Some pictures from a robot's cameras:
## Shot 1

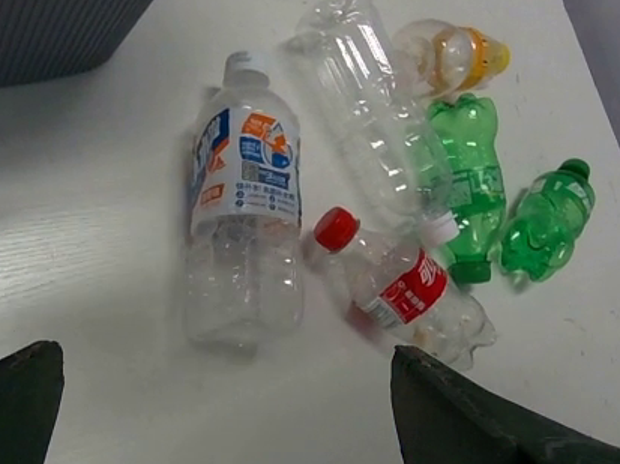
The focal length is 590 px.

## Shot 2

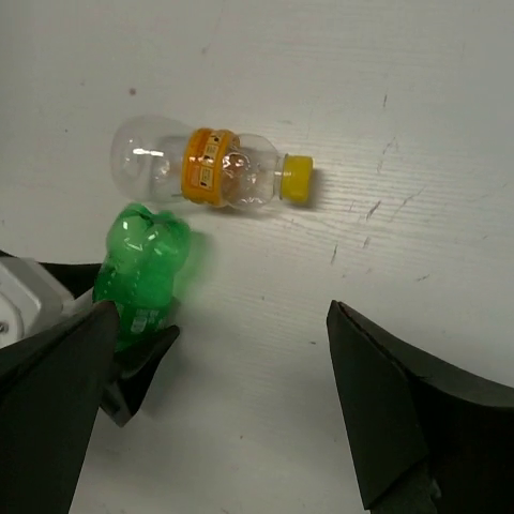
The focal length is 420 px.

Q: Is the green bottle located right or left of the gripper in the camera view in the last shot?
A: Left.
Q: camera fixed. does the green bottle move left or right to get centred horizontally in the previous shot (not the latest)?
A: Left.
